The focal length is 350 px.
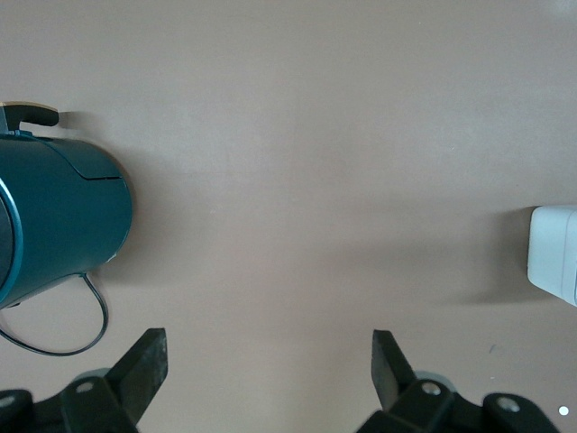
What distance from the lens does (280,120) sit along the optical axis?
0.591 meters

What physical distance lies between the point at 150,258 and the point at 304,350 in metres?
0.326

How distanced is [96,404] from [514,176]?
67.8 centimetres

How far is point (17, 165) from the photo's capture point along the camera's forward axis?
1.296ft

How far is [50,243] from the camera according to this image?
16.36 inches

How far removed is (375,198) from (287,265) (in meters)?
0.194

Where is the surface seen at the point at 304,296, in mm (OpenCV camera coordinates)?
(23, 136, 629)

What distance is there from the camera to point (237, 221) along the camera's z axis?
61.3 cm

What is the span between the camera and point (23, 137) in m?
0.477

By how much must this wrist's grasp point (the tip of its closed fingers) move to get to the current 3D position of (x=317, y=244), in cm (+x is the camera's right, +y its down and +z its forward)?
(5.7, -1.9, 45.2)

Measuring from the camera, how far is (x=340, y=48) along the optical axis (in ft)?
1.885

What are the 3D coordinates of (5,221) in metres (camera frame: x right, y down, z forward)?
(-0.305, 0.001, 0.370)

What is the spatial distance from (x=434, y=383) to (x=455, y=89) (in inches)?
23.27

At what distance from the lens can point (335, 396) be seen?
652 millimetres

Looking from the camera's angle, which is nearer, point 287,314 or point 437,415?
point 437,415

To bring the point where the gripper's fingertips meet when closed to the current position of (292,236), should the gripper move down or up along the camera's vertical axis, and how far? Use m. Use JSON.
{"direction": "up", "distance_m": 0.033}

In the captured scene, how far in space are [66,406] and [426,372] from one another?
668 millimetres

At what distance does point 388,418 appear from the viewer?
89 millimetres

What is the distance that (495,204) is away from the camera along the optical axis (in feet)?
1.984

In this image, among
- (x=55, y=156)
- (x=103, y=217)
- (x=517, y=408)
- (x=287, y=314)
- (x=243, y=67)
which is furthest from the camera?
(x=287, y=314)

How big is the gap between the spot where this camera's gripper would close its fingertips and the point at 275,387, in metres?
0.548

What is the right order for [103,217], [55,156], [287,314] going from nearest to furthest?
1. [55,156]
2. [103,217]
3. [287,314]

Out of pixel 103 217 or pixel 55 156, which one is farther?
pixel 103 217

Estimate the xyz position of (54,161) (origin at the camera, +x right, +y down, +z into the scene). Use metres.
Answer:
(-0.314, -0.079, 0.459)

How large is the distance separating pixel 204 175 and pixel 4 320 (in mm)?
462

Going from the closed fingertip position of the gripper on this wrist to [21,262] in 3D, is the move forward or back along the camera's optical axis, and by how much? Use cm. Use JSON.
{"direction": "forward", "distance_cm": 21.4}
